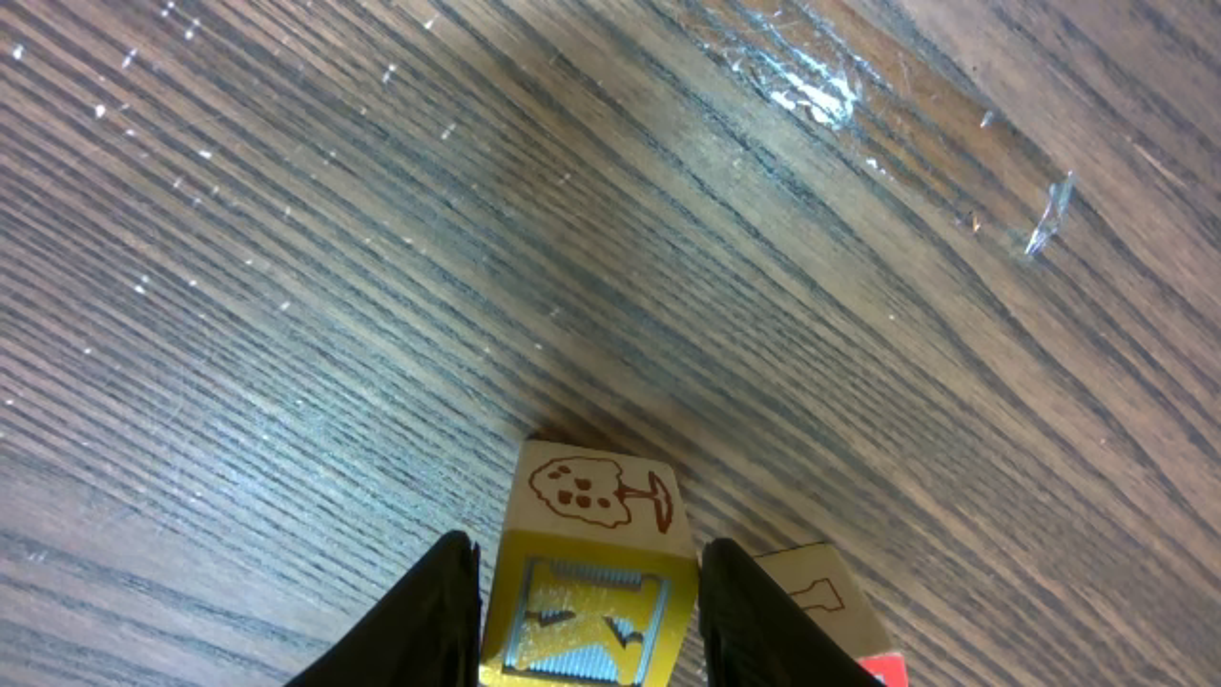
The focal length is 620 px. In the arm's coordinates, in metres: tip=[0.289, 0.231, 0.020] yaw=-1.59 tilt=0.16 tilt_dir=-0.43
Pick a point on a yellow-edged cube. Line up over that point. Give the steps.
Yellow-edged cube: at (596, 582)
Where the gripper would land: (603, 568)
Gap right in the image: about -0.001 m
Gap up in the image: about 0.000 m
Image right, in the arm's axes = (cos(yaw), sin(yaw)) = (cos(-1.59), sin(-1.59)) = (-0.019, -1.000)
Image up, in the arm's axes = (-sin(yaw), cos(yaw)) = (1.000, -0.019)
Move = gap right * image right + gap up * image up = -0.001 * (-0.019, -1.000) + 0.000 * (1.000, -0.019) = (0.000, 0.001) m
Target = tip + move = (0.289, 0.231) + (0.000, 0.001) = (0.289, 0.232) m
Length of the move = sqrt(0.000^2 + 0.001^2) = 0.001 m
Lined up already (within 0.02 m)? 0.001 < 0.02, so yes
